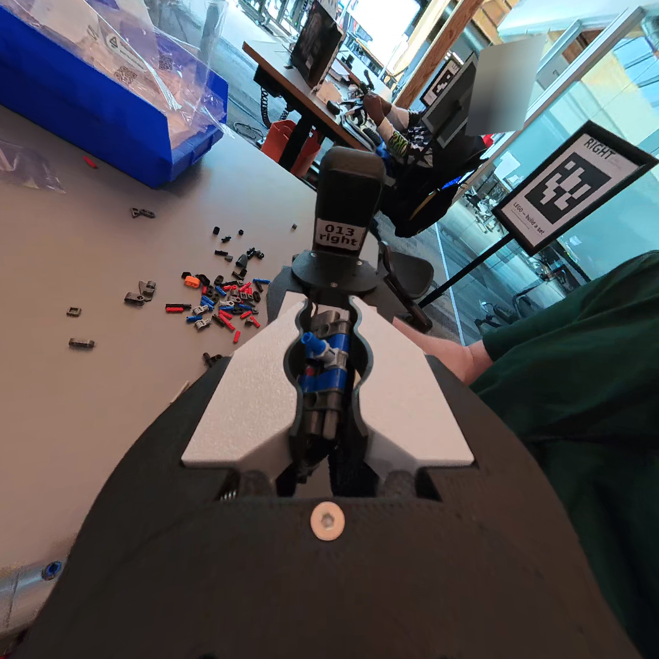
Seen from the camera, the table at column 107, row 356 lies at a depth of 9 in.
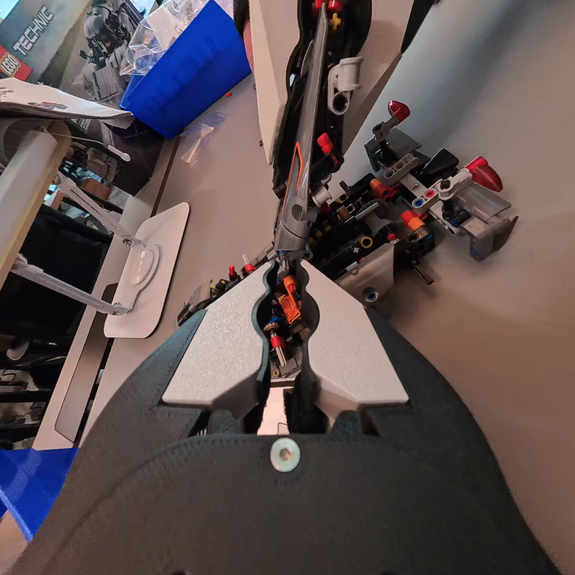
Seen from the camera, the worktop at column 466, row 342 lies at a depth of 6 in.
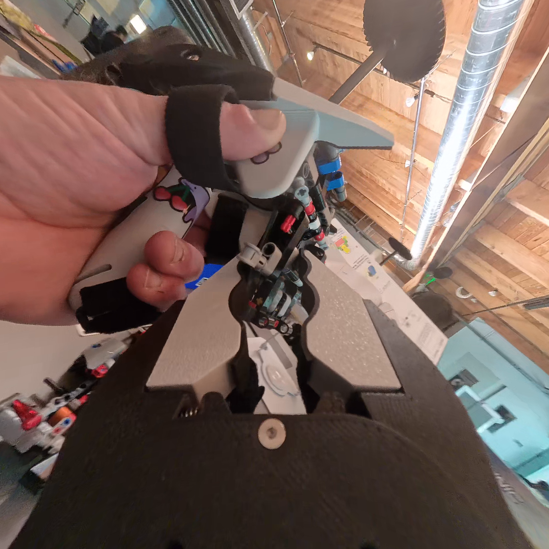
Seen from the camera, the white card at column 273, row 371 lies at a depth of 21 in.
